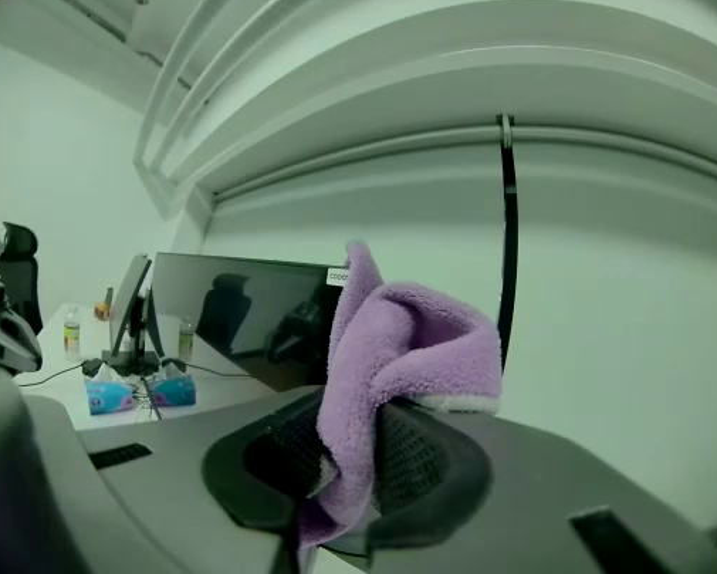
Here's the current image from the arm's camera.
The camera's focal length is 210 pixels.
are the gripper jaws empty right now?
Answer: No, they're holding a fuzzy cloth.
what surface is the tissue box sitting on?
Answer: It's on a white desk.
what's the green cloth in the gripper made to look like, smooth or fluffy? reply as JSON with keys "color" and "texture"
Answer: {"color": "purple", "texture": "fluffy"}
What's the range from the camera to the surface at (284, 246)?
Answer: 87.1 centimetres.
